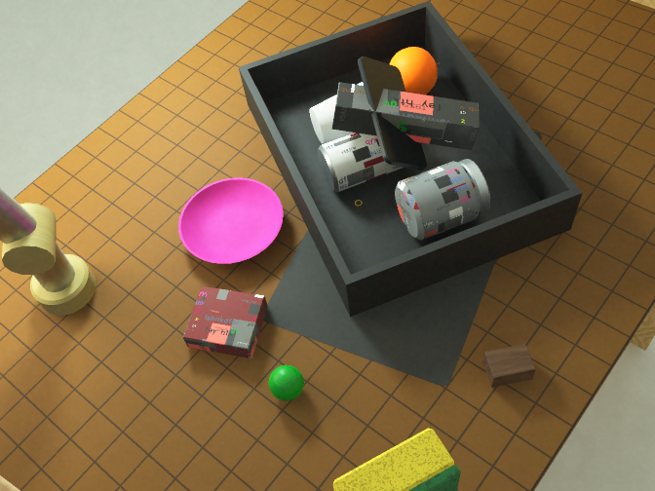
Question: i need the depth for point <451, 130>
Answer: ~92.6 cm.

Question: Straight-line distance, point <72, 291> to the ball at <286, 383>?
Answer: ~30.4 cm.

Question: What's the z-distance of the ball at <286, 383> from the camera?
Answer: ~81.1 cm.

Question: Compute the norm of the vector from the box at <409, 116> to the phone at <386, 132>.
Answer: ~3.6 cm.

